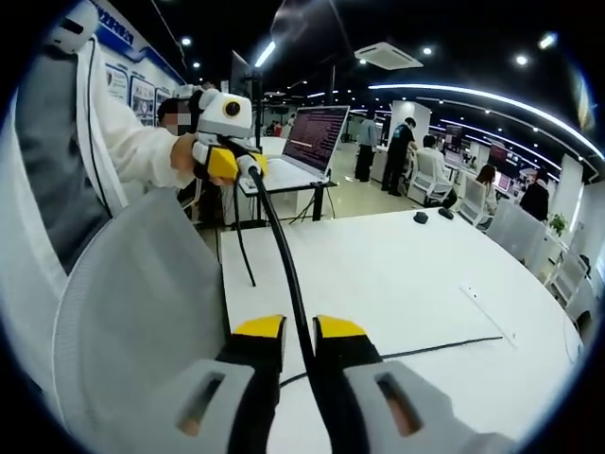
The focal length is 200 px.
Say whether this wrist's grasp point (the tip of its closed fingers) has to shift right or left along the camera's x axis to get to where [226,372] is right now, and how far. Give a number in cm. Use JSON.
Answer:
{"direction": "left", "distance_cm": 3.1}

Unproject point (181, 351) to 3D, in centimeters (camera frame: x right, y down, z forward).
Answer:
(-17.0, 17.2, 20.2)

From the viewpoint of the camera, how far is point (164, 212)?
29.6cm

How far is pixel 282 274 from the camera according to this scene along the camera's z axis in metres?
0.444

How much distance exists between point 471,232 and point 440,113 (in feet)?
20.252

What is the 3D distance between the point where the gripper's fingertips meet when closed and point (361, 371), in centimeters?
7.3

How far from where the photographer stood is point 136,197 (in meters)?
0.231

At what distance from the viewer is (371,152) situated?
12.271 feet

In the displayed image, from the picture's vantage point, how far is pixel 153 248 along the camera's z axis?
243mm

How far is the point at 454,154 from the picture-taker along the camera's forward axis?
2610mm

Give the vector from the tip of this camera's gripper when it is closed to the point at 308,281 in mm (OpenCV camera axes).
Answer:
(8, 55, 308)

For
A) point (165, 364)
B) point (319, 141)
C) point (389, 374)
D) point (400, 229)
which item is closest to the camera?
point (389, 374)

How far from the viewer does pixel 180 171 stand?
0.272m

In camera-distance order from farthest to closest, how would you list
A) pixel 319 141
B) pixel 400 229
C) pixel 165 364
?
pixel 400 229 > pixel 319 141 > pixel 165 364

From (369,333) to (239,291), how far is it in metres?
0.270

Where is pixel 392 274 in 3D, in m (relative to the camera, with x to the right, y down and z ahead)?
(0.229, 0.117, 0.466)

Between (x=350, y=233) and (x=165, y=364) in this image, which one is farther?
(x=350, y=233)

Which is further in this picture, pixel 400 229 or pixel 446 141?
pixel 446 141

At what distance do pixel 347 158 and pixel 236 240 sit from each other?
510.1cm

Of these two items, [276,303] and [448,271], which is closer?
[276,303]

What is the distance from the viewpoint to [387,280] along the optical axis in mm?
447

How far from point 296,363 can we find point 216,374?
268 mm

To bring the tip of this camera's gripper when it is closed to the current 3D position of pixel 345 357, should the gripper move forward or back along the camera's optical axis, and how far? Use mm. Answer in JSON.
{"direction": "back", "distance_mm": 59}

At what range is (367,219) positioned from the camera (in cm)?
73.2

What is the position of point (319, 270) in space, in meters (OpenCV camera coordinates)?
(0.040, 0.098, 0.469)

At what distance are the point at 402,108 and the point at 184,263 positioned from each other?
6537 millimetres

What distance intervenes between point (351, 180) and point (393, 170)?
984 millimetres
